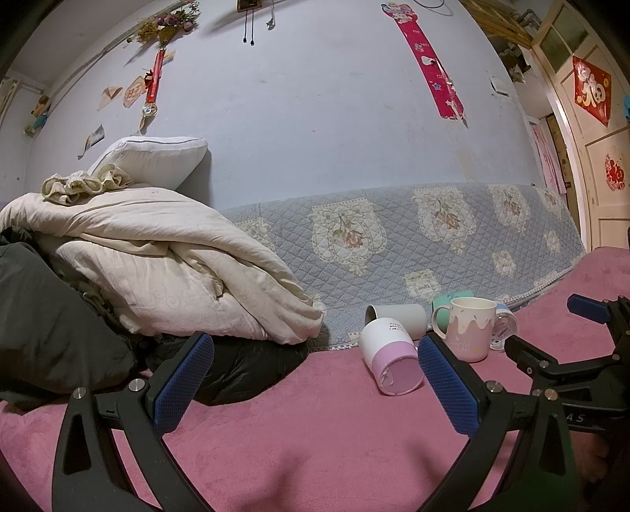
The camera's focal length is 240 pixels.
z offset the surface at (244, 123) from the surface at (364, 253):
0.096 metres.
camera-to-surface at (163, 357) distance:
0.263 metres.
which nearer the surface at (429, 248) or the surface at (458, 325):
The surface at (458, 325).
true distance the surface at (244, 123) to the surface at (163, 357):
0.732 metres.
